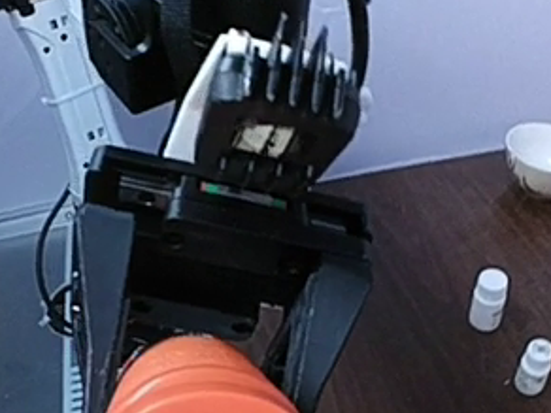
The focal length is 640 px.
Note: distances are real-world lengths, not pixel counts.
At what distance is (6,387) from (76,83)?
1.028 feet

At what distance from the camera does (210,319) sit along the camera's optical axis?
23.8cm

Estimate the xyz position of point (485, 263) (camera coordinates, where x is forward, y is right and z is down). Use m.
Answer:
(0.698, 0.239, 0.061)

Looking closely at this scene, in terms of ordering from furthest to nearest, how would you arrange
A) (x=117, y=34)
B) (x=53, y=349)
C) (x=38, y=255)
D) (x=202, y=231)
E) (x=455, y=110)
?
(x=455, y=110) > (x=38, y=255) > (x=53, y=349) > (x=117, y=34) > (x=202, y=231)

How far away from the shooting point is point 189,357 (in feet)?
0.505

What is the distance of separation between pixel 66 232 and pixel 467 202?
511 mm

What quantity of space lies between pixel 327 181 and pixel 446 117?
0.210 metres

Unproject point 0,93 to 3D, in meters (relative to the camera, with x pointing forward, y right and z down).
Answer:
(0.727, -0.333, -0.143)

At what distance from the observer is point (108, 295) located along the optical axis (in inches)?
7.19

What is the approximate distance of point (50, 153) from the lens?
0.791m

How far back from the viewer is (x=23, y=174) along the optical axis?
797 millimetres

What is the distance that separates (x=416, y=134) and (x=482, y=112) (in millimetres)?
110

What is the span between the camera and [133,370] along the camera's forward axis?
0.169m

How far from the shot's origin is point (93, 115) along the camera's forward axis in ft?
1.749

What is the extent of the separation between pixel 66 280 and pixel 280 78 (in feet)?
2.087

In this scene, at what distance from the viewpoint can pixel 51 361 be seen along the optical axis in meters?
0.617

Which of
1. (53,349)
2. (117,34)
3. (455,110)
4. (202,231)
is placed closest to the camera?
(202,231)

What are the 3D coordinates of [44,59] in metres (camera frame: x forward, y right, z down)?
(0.502, -0.191, -0.125)

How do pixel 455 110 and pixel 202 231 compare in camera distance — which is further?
pixel 455 110

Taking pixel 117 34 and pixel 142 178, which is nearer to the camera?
pixel 142 178

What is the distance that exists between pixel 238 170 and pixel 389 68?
702 mm

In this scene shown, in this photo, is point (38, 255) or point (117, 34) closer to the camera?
point (117, 34)

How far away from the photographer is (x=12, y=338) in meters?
0.643
